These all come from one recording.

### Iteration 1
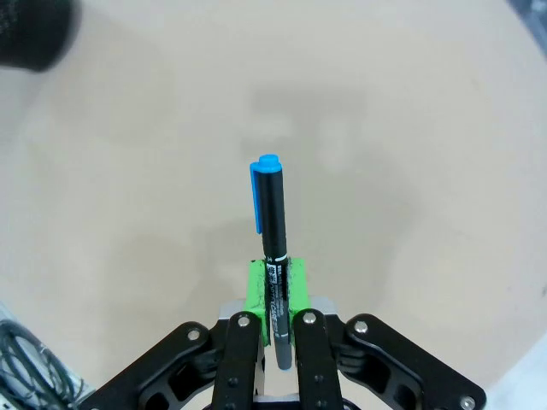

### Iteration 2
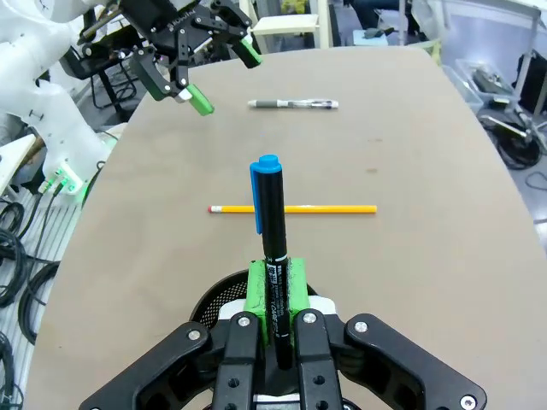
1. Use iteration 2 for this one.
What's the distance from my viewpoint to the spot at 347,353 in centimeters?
8.9 centimeters.
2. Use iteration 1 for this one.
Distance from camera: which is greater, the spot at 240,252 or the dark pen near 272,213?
My answer is the spot at 240,252.
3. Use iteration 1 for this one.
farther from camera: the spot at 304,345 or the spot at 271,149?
Looks like the spot at 271,149.
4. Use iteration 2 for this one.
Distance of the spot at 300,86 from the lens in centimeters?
49.5 centimeters, roughly.
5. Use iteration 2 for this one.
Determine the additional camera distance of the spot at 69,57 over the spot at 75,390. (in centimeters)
by 139.1 centimeters
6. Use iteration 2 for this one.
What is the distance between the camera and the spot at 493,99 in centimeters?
Roughly 144.3 centimeters.
